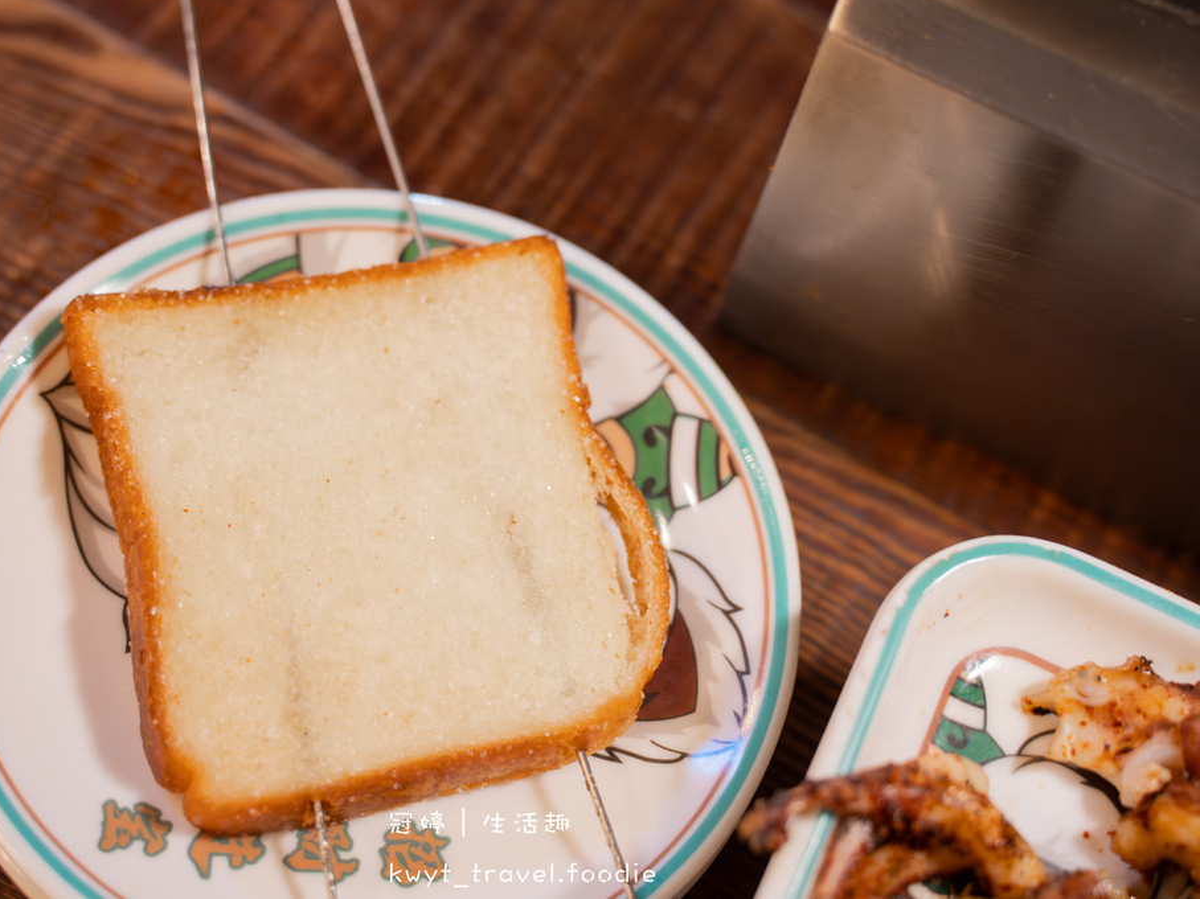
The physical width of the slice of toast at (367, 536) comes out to 4.2 inches.
